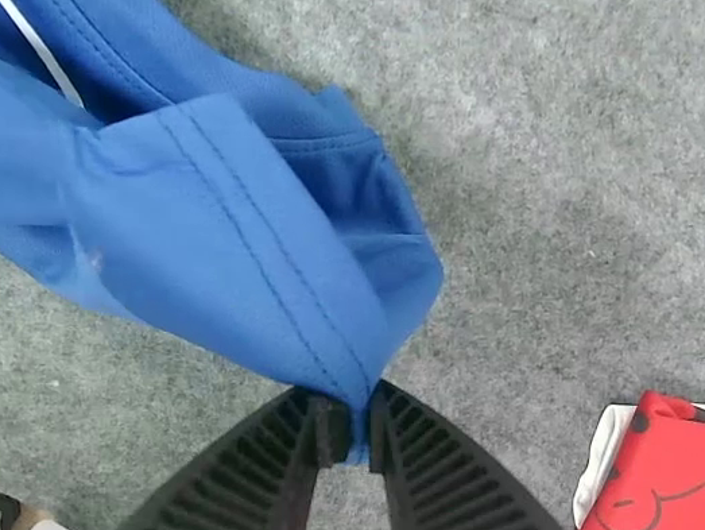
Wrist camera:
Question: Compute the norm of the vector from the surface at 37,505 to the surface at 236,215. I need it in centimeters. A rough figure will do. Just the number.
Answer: 16

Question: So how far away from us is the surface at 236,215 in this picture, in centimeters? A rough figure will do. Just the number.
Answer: 13

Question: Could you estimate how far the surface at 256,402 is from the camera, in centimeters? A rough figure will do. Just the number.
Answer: 23

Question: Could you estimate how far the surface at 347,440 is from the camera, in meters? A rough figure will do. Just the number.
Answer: 0.13

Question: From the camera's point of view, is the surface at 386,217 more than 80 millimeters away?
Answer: yes

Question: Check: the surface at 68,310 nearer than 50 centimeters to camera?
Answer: yes

